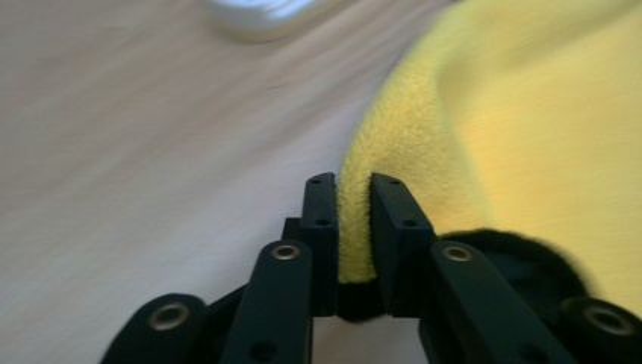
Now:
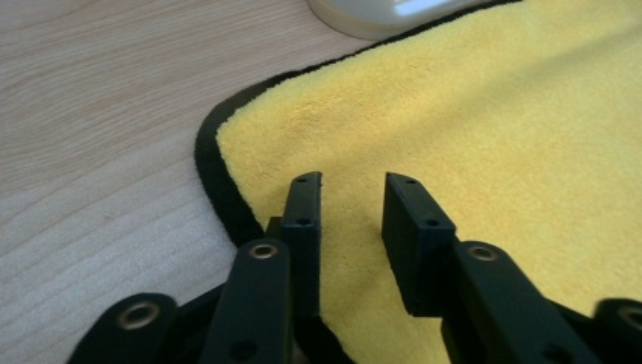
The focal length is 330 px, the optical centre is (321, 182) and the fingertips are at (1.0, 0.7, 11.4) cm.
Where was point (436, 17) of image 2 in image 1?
[309, 12]
